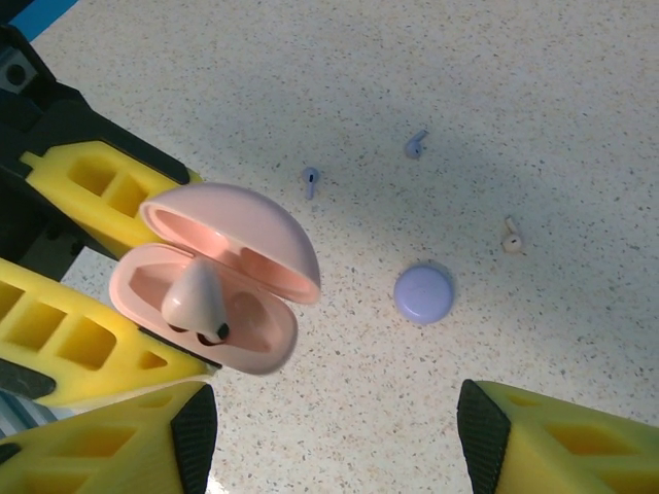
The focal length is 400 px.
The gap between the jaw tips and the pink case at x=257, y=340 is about 2.4 centimetres.
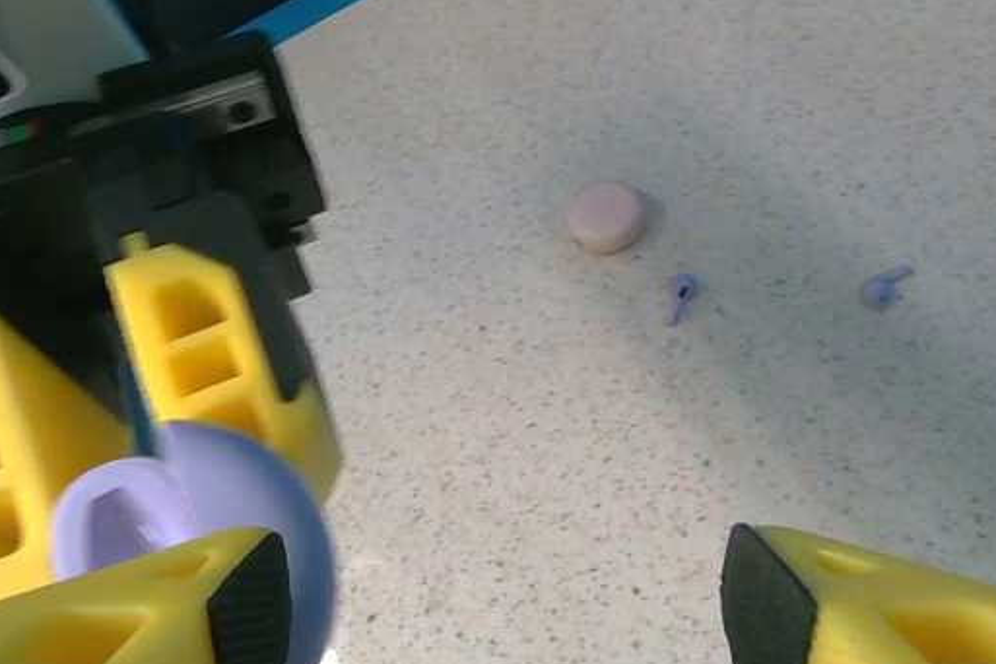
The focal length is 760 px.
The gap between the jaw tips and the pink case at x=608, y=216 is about 39.4 centimetres.
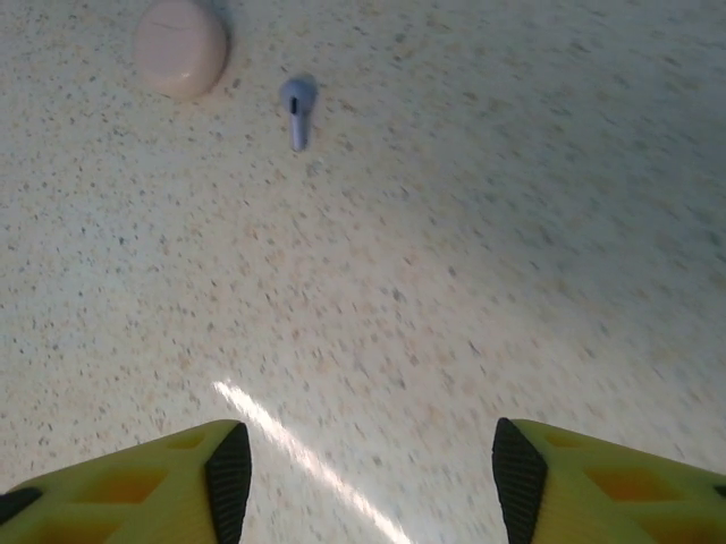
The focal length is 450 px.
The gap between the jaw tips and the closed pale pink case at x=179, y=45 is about 21.0 centimetres.
